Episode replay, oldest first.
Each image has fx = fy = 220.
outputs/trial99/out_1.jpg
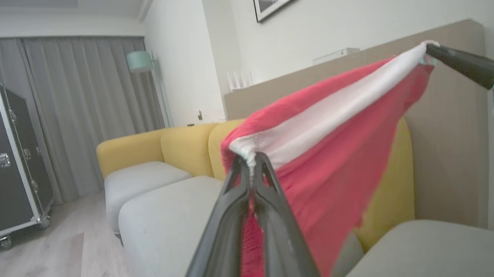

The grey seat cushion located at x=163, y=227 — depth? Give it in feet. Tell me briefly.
Close to 2.7 ft.
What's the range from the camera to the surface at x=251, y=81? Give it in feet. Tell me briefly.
I'd say 6.4 ft.
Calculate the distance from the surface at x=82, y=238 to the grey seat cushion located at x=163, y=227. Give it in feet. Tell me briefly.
They're about 4.3 ft apart.
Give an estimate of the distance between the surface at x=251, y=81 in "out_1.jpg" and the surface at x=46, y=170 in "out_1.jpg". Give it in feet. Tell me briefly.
Approximately 8.2 ft.
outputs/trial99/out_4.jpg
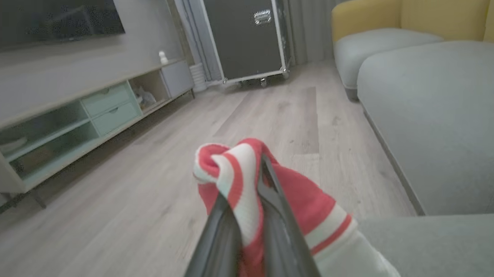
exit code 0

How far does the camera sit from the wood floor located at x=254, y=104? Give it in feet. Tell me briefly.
It's roughly 6.7 ft from the lens.
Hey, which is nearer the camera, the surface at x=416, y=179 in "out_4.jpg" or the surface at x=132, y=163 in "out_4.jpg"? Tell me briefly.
The closer one is the surface at x=416, y=179 in "out_4.jpg".
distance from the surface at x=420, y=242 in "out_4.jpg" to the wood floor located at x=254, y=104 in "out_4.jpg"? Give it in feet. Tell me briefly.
Looks like 6.1 ft.
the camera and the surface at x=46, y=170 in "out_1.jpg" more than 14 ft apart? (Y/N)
N
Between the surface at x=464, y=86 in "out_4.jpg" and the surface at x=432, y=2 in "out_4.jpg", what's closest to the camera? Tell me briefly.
The surface at x=464, y=86 in "out_4.jpg" is in front.
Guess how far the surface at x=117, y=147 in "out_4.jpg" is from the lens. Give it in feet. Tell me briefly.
Maybe 6.1 ft.
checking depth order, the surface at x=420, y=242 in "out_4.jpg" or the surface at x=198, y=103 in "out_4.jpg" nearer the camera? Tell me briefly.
The surface at x=420, y=242 in "out_4.jpg" is nearer the lens.
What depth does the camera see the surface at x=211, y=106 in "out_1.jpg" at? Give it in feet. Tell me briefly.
That's 6.7 ft.
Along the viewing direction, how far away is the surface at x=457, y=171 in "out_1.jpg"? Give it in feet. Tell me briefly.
It's 2.3 ft away.
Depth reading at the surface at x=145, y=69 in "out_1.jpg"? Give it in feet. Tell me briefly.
Its depth is about 9.6 ft.
